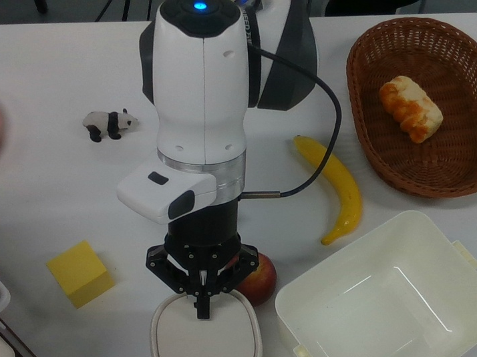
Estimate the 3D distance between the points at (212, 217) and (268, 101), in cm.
13.8
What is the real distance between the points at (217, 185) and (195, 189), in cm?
2.5
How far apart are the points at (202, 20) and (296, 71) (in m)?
0.13
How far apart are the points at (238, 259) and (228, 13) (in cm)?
27.1
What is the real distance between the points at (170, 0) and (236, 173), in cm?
16.4
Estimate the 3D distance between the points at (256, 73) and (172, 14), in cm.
12.1
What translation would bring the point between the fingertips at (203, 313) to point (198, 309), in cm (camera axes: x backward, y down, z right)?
1.9, -0.6, -0.4
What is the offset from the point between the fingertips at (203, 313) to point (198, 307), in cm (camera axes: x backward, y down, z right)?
2.1, -0.9, -0.4
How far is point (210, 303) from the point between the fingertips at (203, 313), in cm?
2.6
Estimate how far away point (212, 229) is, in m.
0.60
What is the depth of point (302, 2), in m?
0.61
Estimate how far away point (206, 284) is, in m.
0.68
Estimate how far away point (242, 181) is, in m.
0.59
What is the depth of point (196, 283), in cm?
67.5
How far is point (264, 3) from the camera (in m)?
0.63
